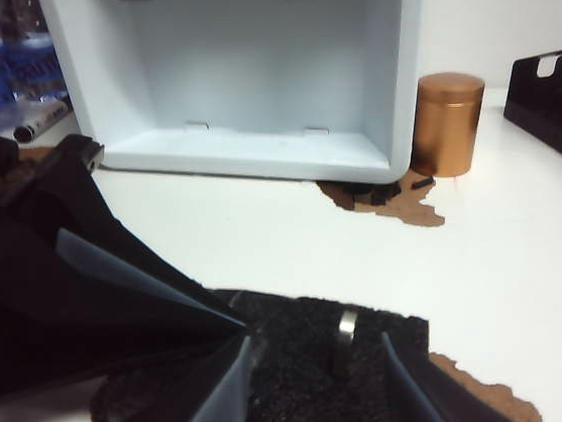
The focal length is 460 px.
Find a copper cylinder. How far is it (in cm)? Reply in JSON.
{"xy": [449, 97], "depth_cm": 30.1}
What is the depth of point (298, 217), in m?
0.289
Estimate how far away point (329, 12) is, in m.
0.299
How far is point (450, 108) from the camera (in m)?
0.303
